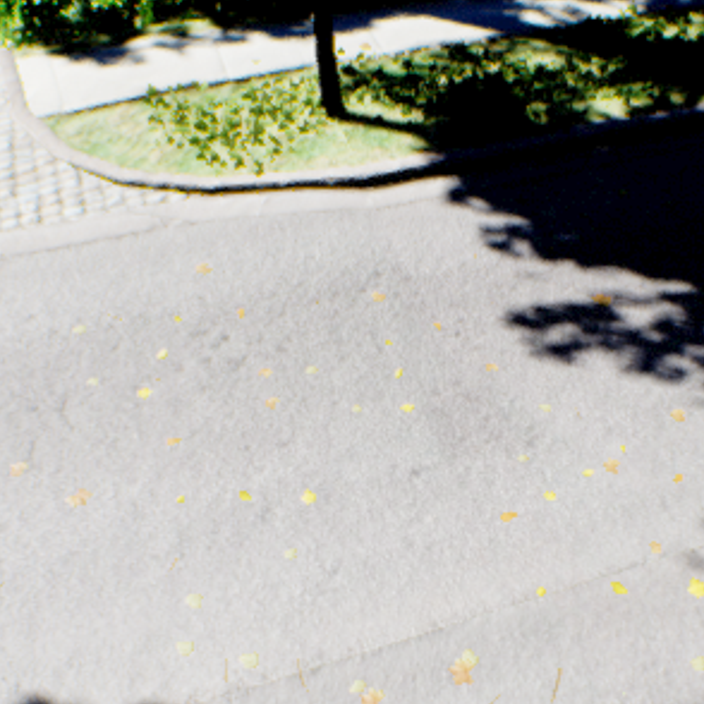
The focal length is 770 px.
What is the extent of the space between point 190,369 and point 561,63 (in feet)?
17.9

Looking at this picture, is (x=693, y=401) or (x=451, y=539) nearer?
(x=451, y=539)

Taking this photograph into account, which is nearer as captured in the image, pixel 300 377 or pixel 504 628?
pixel 504 628

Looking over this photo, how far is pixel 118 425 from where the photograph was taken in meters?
5.47

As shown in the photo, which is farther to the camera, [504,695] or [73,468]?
[73,468]

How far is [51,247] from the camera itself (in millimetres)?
6992

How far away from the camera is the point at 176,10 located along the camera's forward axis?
1030cm

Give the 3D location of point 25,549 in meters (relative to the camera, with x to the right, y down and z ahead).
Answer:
(-1.97, 1.23, 4.77)

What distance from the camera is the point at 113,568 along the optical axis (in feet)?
15.1

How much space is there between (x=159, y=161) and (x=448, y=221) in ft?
8.98

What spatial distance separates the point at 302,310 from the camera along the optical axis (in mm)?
6200

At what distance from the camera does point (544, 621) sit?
13.4 feet

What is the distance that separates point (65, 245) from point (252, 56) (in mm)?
3357

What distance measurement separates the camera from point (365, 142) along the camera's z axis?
775 cm

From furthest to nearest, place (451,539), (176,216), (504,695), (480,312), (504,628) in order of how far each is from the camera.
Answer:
(176,216)
(480,312)
(451,539)
(504,628)
(504,695)

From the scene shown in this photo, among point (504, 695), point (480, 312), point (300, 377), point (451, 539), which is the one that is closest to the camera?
point (504, 695)

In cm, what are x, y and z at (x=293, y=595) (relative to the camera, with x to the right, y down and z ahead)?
(-34, 143, 437)

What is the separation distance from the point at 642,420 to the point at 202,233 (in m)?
4.01

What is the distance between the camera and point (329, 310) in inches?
243

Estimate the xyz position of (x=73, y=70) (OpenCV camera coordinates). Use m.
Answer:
(-2.83, -2.79, 9.11)

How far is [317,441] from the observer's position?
17.1 ft

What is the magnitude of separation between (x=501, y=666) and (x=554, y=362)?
8.03ft

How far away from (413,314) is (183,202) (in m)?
2.51
